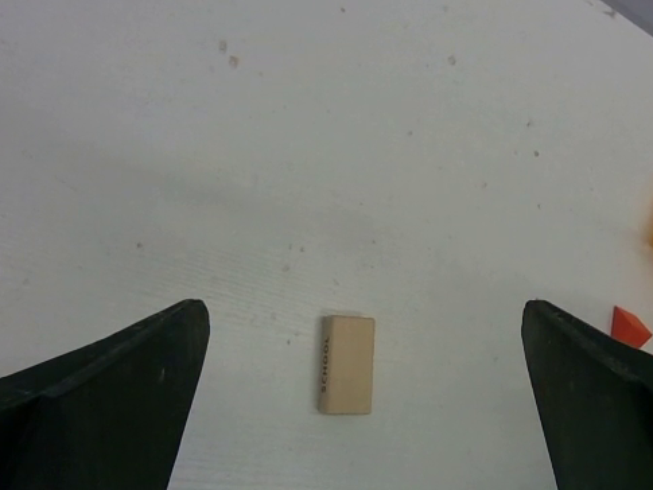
How wide must the gripper open to fit around the tan block at (346, 362) in millimetres? No need to be exact.

33 millimetres

What's the distance between the tan block at (346, 362) and the red wedge block at (630, 325) in millimetres? No need to be exact.

281 millimetres

Tell me: the red wedge block at (630, 325) or the tan block at (346, 362), which is nearer the camera?

the tan block

How long is the tan block at (346, 362) in actual size in millimetres? No need to be exact.

59 millimetres

